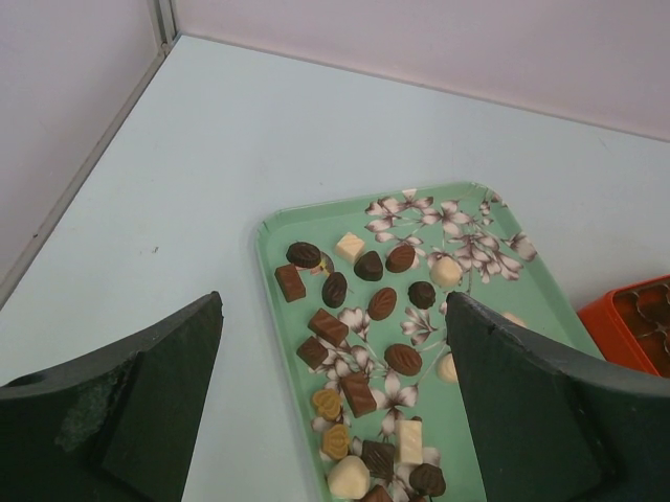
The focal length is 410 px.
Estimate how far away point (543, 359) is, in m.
0.085
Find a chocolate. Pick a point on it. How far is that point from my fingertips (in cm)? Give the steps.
Where the fingertips would meet: pixel (333, 302), depth ≈ 14.9 cm
Chocolate: pixel (325, 324), depth ≈ 38.1 cm
Forward = object depth - fingertip depth = 38.1 - 14.9 = 23.2 cm
Right of the fingertips ≈ -1.1 cm
Down from the fingertips ≈ 4.8 cm
Straight-line distance = √(forward² + right² + down²) = √(23.2² + (-1.1)² + 4.8²) = 23.7 cm
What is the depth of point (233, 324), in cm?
38.2
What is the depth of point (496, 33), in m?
0.581
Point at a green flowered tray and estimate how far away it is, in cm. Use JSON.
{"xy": [462, 222], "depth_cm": 49.2}
